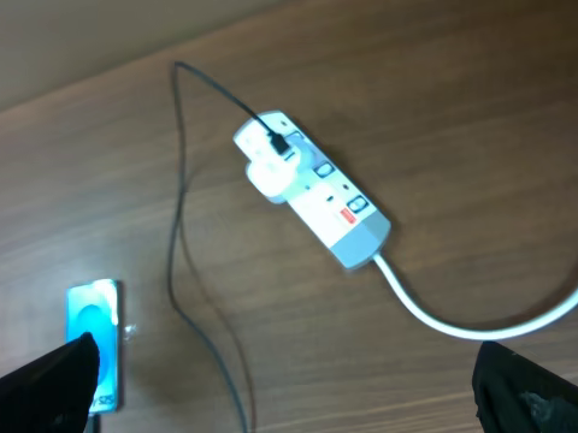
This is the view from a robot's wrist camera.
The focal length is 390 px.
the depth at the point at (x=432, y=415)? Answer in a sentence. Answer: The z-distance from the camera to the point at (x=432, y=415) is 358 mm.
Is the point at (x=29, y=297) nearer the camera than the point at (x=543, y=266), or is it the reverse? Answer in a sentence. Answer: In the comparison between the point at (x=29, y=297) and the point at (x=543, y=266), the closer to the camera is the point at (x=543, y=266).
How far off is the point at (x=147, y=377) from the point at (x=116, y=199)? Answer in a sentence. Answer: The distance of the point at (x=116, y=199) from the point at (x=147, y=377) is about 225 mm.
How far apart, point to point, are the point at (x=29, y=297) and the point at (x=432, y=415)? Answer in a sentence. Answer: Measured point to point, the point at (x=29, y=297) and the point at (x=432, y=415) are 490 mm apart.
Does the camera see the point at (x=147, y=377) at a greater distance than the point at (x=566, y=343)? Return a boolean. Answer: True
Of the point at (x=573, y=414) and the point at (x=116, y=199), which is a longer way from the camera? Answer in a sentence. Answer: Given the point at (x=573, y=414) and the point at (x=116, y=199), the farther one from the lens is the point at (x=116, y=199).
